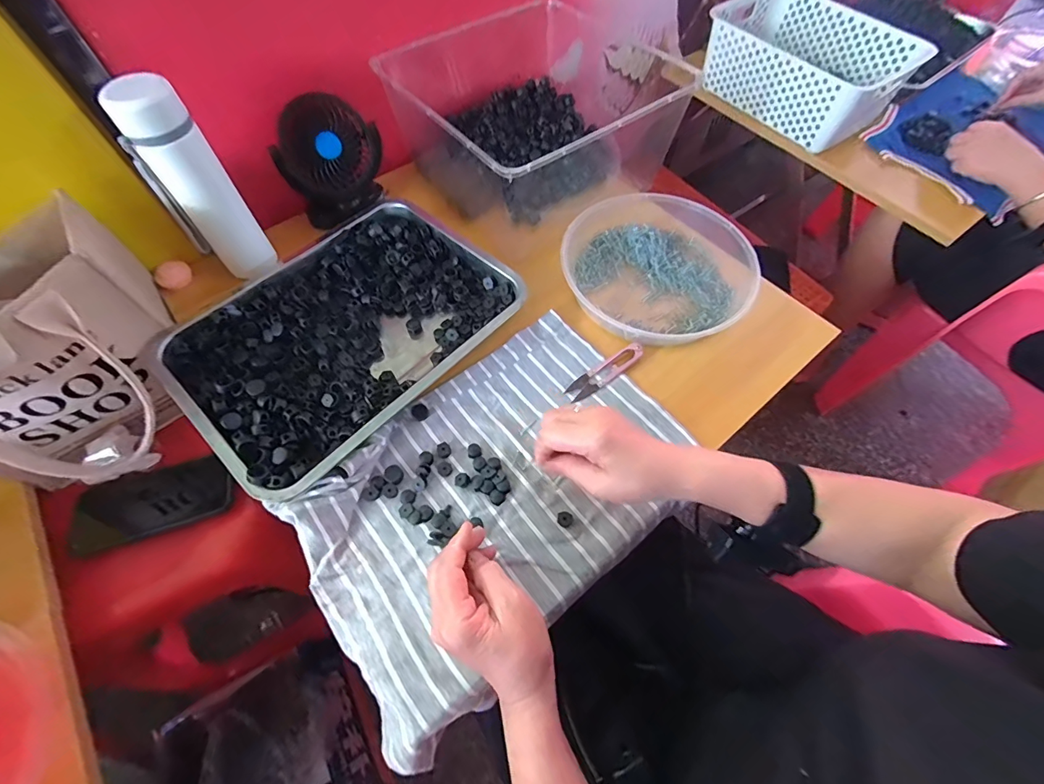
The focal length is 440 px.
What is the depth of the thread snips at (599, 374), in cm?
48.8
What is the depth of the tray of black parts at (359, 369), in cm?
50.0
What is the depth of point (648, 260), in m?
0.523
